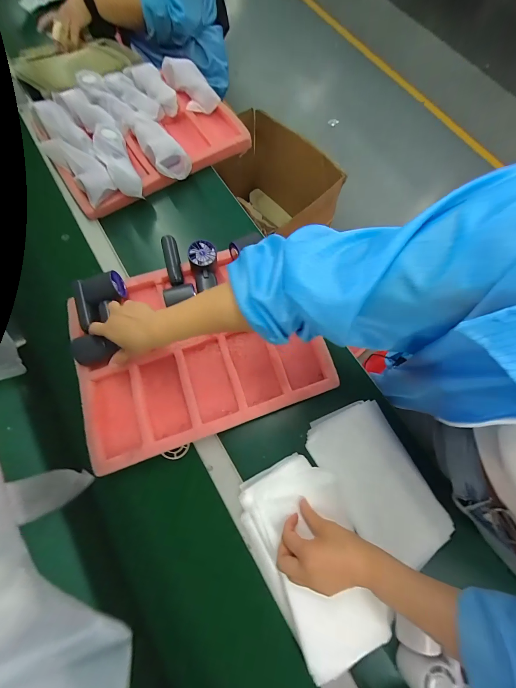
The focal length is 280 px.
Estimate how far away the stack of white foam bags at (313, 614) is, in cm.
43.5
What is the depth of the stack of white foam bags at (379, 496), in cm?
48.4
